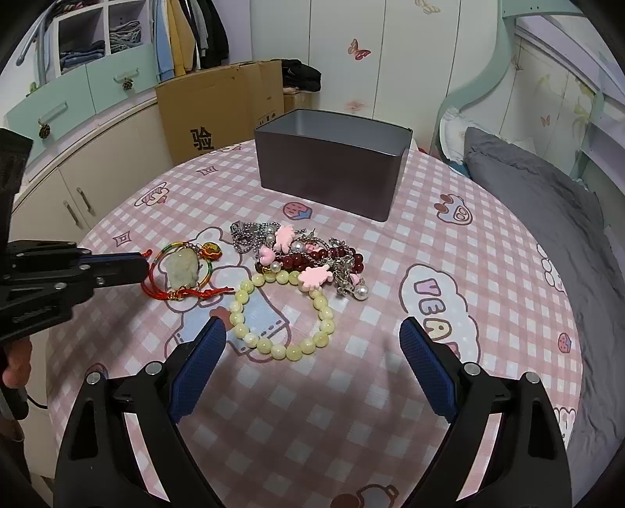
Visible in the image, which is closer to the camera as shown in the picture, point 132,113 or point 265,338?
point 265,338

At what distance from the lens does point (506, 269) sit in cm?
17.6

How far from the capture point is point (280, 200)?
23.6cm

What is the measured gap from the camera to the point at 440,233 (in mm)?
205

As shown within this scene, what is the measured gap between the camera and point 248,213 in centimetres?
22.3

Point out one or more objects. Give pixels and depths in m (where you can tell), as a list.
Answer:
- dark open tin box (332, 164): 0.196 m
- red-cord jade pendant (182, 270)
- pink checked tablecloth (449, 242): 0.197 m
- pale yellow bead bracelet (283, 313)

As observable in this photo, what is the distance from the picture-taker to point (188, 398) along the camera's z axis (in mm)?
66

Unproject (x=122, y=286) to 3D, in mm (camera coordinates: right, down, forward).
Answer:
(-164, 28, 161)

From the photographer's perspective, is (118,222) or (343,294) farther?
(118,222)

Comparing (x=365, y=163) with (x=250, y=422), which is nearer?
(x=250, y=422)

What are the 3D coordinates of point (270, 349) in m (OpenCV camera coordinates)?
(-0.024, 0.055, 0.133)

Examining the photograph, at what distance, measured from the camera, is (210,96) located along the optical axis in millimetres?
643

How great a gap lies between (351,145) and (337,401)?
17.8 centimetres

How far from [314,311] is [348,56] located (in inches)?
53.82

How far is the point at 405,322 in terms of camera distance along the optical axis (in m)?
0.108

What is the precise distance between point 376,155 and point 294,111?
14.4 centimetres

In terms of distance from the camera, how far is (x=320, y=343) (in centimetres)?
13.5

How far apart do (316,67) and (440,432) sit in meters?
1.478
